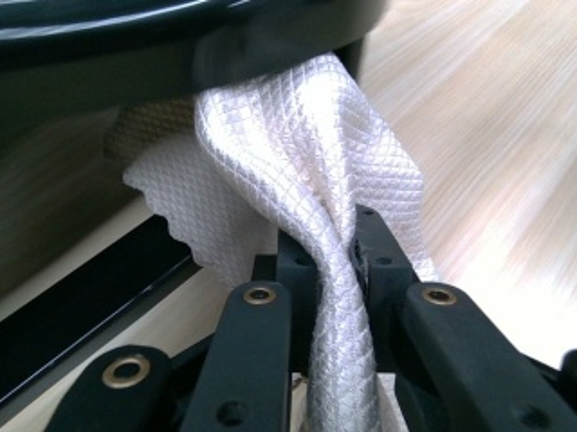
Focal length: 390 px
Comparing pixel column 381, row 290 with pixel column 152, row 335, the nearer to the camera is pixel column 381, row 290.
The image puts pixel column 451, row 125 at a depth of 8.3 inches.
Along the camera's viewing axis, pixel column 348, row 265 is 3.2 inches out.
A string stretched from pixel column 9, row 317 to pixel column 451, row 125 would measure 8.9 inches.
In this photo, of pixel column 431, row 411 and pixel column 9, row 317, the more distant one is pixel column 9, row 317.
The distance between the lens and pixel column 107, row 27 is 3.1 inches.
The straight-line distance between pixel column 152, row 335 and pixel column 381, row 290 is 4.4 inches.
